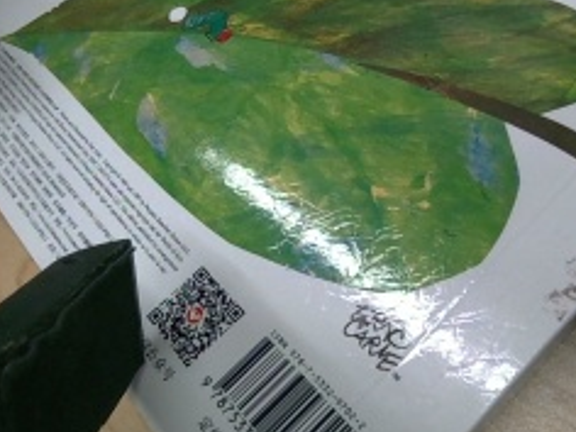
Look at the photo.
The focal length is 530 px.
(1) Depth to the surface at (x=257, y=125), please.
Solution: About 10.9 centimetres from the camera.
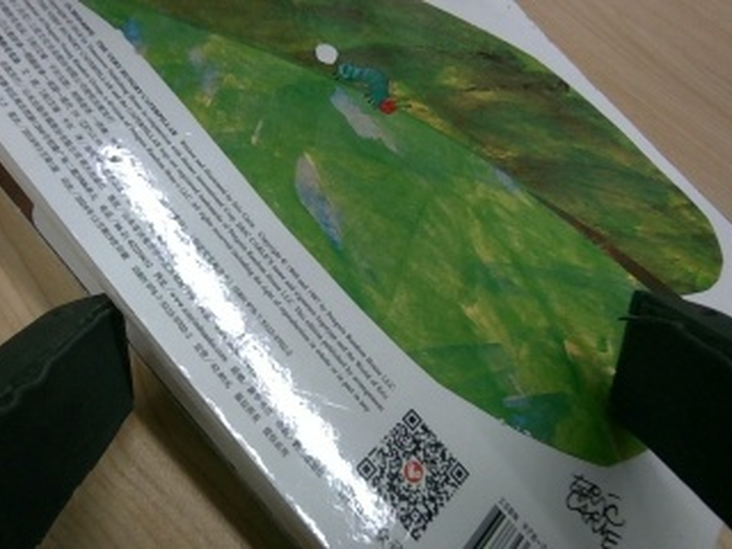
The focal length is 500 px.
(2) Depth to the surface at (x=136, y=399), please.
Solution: About 9.5 centimetres from the camera.
